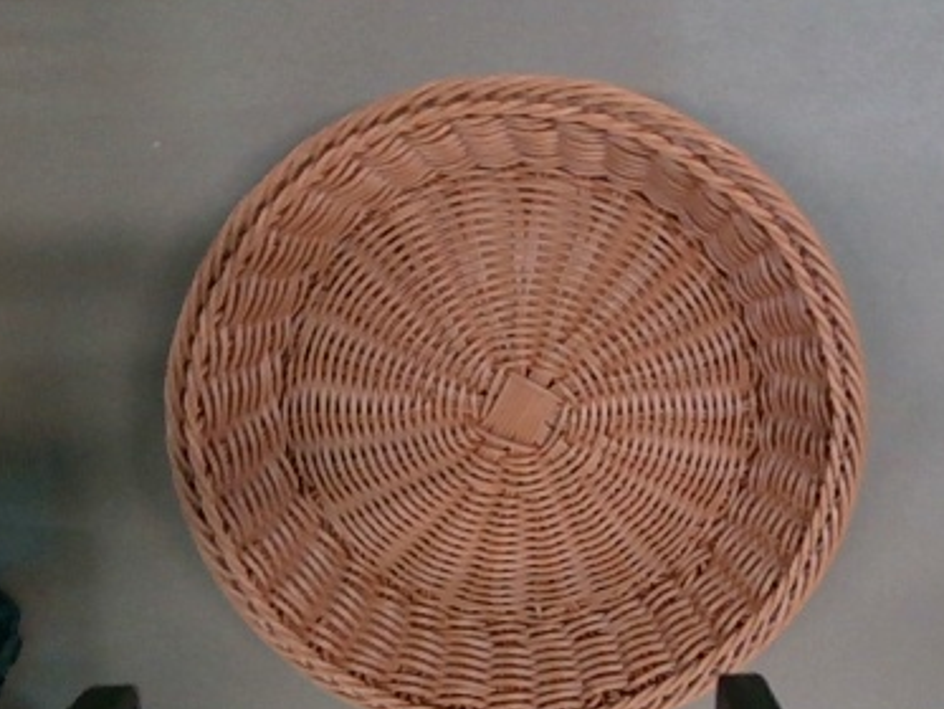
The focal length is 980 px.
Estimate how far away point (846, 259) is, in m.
0.458
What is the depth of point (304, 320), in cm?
43.6
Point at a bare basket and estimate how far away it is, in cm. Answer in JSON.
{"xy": [520, 408], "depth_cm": 45.4}
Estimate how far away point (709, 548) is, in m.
0.463
